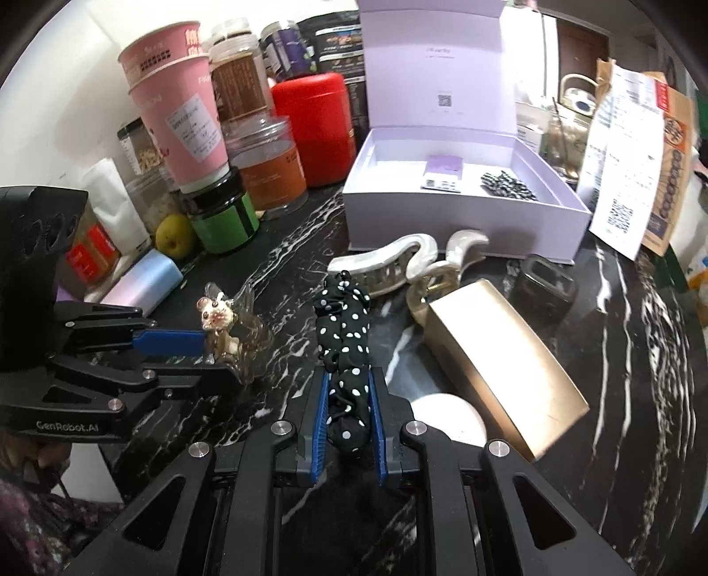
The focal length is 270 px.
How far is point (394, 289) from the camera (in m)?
0.20
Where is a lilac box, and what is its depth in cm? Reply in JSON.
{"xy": [419, 117], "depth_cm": 31.4}
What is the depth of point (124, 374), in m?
0.09
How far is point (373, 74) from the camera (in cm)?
29.3
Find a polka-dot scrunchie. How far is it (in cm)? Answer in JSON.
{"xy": [343, 302], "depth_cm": 14.3}
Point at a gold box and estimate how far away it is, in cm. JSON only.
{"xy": [482, 344], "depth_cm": 12.4}
